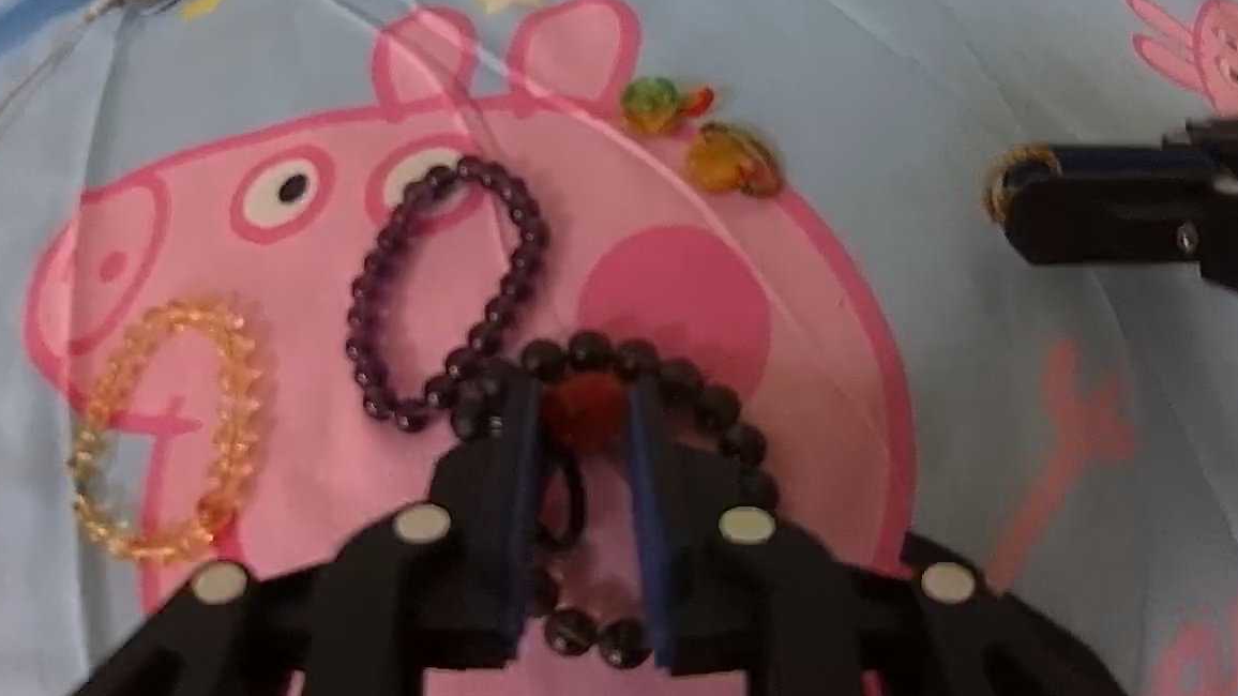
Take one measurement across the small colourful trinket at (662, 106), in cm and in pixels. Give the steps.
Physical size ≈ 2.4 cm
Opposite edges: (620, 106), (711, 106)
Size in the image = 711 - 620 = 91 px
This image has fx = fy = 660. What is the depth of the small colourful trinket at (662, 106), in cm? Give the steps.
Distance from the camera = focal length × physical size / size in the image = 660 × 2.4 / 91 = 17.4 cm
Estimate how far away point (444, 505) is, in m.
0.081
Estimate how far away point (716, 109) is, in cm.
17.4
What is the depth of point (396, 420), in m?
0.130
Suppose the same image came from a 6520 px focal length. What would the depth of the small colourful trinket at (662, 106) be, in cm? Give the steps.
Distance from the camera = focal length × physical size / size in the image = 6520 × 2.4 / 91 = 172.0 cm
